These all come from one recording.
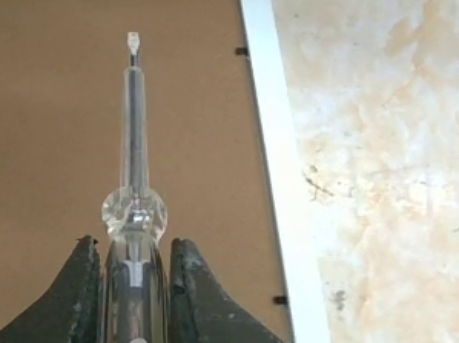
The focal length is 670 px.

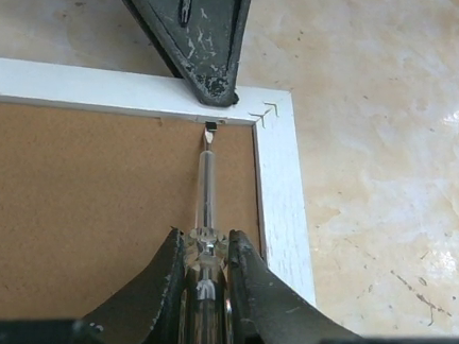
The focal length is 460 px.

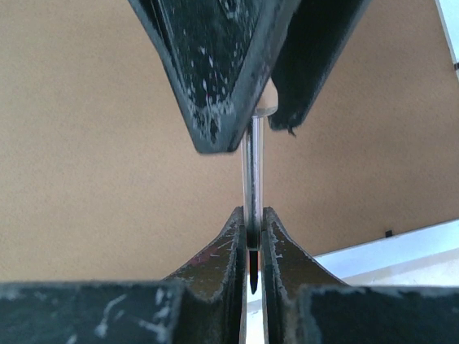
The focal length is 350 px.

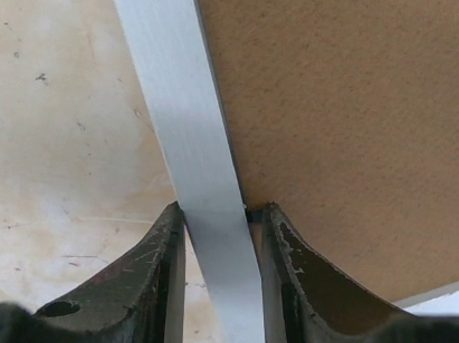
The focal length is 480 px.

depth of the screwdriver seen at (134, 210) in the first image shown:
13.7 cm.
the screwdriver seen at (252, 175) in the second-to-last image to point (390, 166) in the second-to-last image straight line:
15.4 cm.
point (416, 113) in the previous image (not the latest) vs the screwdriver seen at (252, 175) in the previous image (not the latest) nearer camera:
The screwdriver seen at (252, 175) in the previous image (not the latest).
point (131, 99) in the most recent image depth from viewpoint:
14.6 cm.
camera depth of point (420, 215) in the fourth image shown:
16.5 cm.
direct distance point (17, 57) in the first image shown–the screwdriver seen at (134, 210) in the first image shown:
27.2 cm.
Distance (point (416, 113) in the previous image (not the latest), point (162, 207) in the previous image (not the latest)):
18.5 cm.
